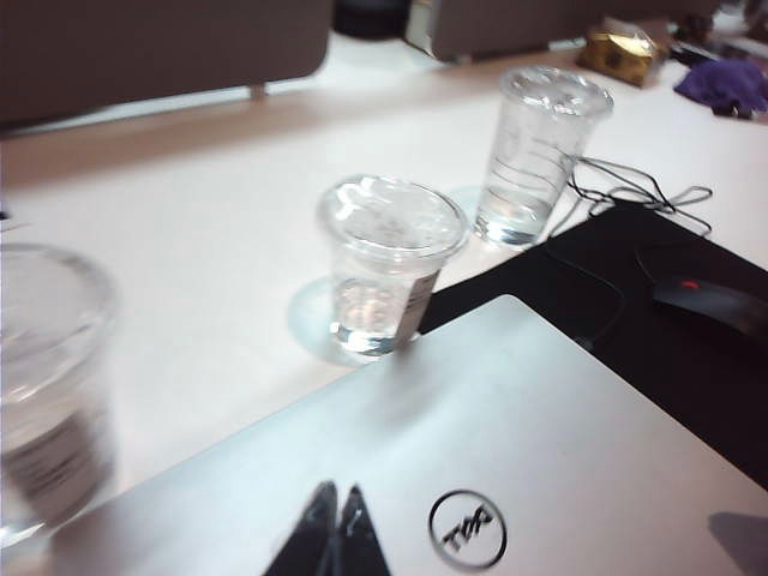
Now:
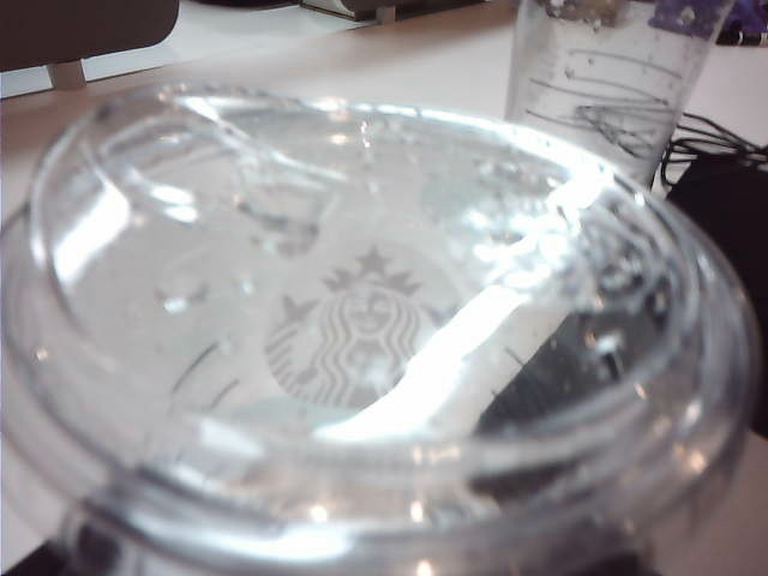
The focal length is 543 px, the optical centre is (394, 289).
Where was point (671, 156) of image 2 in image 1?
[605, 198]
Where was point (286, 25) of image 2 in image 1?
[391, 60]
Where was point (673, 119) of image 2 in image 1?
[562, 185]
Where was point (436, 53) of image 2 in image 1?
[490, 98]
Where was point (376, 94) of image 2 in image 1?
[438, 128]
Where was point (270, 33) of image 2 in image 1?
[379, 66]
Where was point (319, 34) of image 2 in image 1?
[413, 71]
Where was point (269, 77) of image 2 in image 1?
[374, 106]
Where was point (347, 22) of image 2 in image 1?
[435, 62]
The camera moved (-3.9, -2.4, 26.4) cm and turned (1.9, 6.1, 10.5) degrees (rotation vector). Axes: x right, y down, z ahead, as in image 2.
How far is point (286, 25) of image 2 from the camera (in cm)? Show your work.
In image 1: (391, 60)
Lens distortion: small
With the camera's turn undone = (391, 60) rotated by (-1.9, -6.1, -10.5) degrees = (294, 88)
Shift in y = 88 - 25 = 63 px
Pixels from centre = 88 - 289 = -201 px
Depth = (focal length * move down - pixels from centre * move ahead) / shift = (543 * (-2.4) - (-201) * 26.4) / 63 = (-1303.2 - (-5306.4)) / 63 = 4003.2 / 63 = 63.5 cm
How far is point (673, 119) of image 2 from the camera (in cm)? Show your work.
In image 1: (562, 185)
Lens distortion: small
With the camera's turn undone = (562, 185) rotated by (-1.9, -6.1, -10.5) degrees = (481, 183)
Shift in x = 481 - 673 = -192 px
Pixels from centre = 481 - 394 = 87 px
Depth = (focal length * move right - pixels from centre * move ahead) / shift = (543 * (-3.9) - 87 * 26.4) / (-192) = (-2117.7 - 2296.8) / (-192) = -4414.5 / (-192) = 23.0 cm
